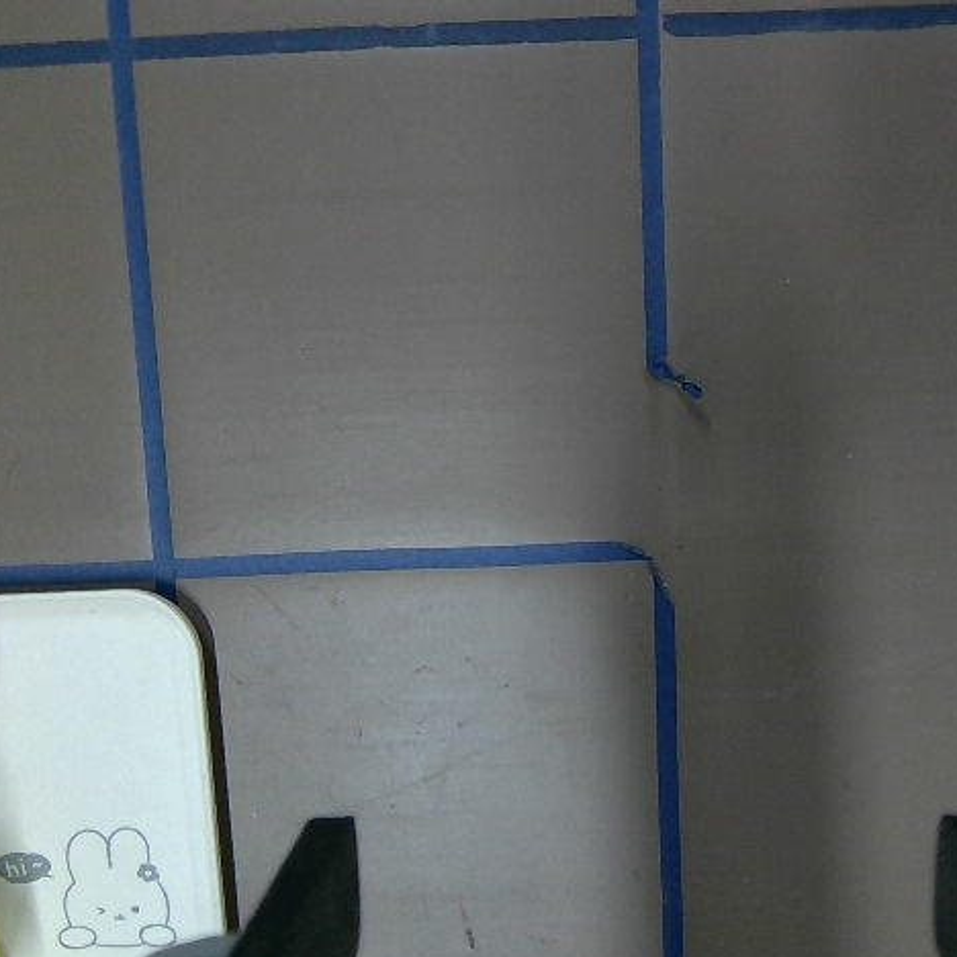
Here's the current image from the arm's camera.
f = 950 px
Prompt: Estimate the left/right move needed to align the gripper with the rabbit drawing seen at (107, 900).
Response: 25.2 cm left, approximately.

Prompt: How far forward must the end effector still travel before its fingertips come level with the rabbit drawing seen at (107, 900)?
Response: 29.2 cm.

